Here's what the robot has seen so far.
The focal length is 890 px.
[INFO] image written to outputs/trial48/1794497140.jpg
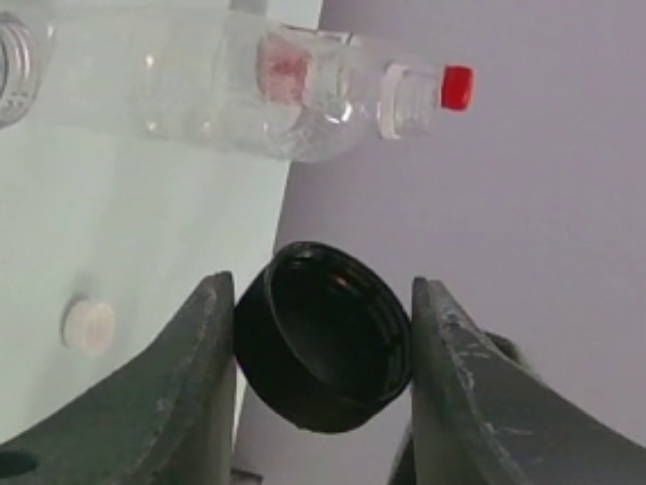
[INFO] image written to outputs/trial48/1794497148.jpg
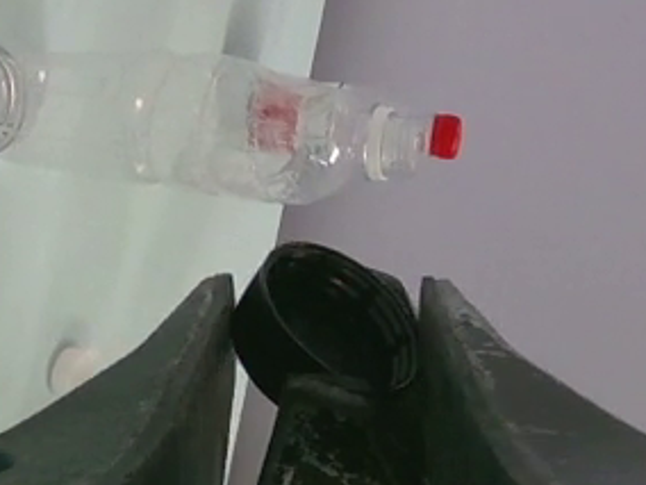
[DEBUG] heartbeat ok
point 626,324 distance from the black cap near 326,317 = 69 centimetres
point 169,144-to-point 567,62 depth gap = 46 centimetres
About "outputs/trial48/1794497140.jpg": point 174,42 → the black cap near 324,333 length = 25 centimetres
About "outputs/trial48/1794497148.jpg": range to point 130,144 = 39 centimetres
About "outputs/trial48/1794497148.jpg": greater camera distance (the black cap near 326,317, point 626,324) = Point 626,324
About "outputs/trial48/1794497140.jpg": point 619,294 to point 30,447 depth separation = 70 centimetres
